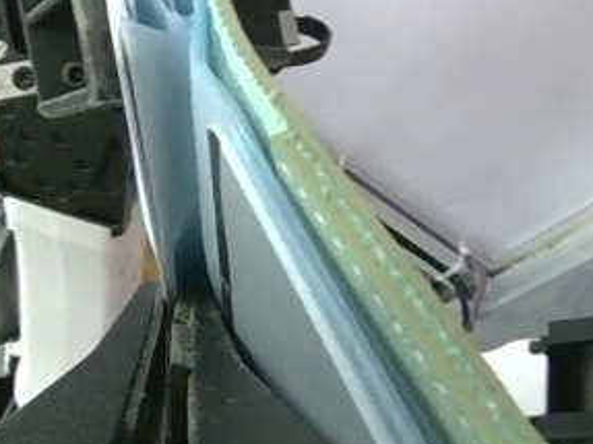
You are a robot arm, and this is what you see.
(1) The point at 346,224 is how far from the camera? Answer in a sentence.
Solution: The point at 346,224 has a depth from the camera of 90 mm.
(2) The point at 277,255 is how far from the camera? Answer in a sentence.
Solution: The point at 277,255 has a depth from the camera of 102 mm.
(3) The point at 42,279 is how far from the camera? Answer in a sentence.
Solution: The point at 42,279 has a depth from the camera of 396 mm.
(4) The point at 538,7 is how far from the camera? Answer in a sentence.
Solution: The point at 538,7 has a depth from the camera of 632 mm.
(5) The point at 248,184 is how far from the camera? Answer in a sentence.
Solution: The point at 248,184 has a depth from the camera of 106 mm.
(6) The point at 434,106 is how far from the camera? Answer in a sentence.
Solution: The point at 434,106 has a depth from the camera of 718 mm.
